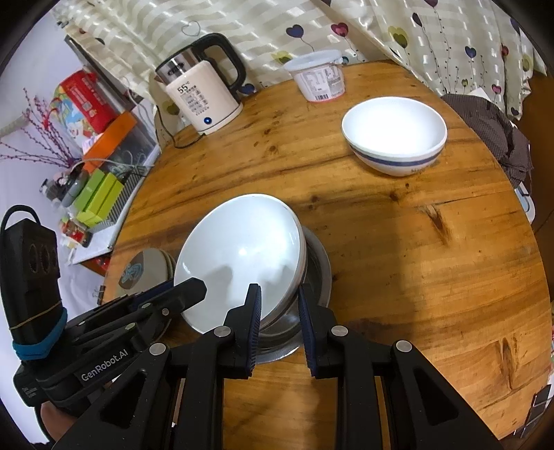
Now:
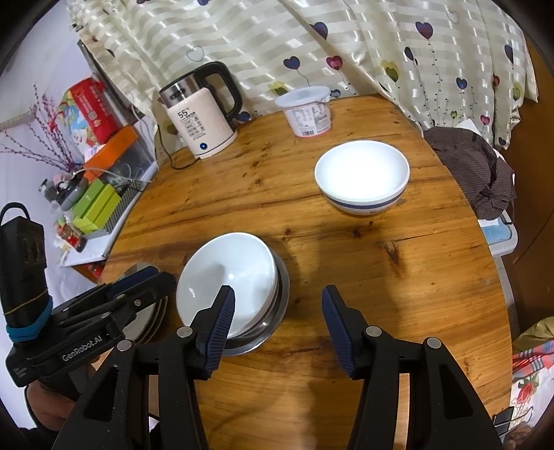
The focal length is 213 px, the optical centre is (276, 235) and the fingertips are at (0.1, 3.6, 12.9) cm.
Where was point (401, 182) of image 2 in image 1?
[439, 139]
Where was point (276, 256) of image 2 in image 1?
[303, 227]
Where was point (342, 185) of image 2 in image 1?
[375, 140]
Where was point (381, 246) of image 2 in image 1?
[421, 210]
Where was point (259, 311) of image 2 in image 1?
[285, 294]
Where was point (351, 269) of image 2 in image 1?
[392, 237]
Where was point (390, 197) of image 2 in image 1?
[429, 154]
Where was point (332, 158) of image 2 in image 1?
[358, 114]
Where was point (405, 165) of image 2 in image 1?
[441, 121]
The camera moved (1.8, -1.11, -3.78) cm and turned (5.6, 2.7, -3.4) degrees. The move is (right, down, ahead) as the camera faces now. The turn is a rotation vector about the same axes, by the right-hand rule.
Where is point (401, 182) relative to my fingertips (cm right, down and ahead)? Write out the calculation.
Same point in image 1: (439, 139)
Lens distortion: too large to triangulate
Estimated depth ~ 19.9 cm
Right of the camera ~ 13.6 cm
Down from the camera ~ -5.7 cm
From the fingertips = (right, down, depth) - fingertips = (13.6, -5.7, 19.9) - (0.1, 3.6, 12.9) = (13.5, -9.3, 7.0) cm
Would the fingertips close on that exact spot? no
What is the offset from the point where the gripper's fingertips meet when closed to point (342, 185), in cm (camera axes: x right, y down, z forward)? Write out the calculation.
Same point in image 1: (375, 140)
Lens distortion: too large to triangulate
Estimated depth ~ 25.3 cm
Right of the camera ~ 8.2 cm
Down from the camera ~ -6.3 cm
From the fingertips = (right, down, depth) - fingertips = (8.2, -6.3, 25.3) - (0.1, 3.6, 12.9) = (8.1, -9.9, 12.4) cm
Would the fingertips close on that exact spot? no
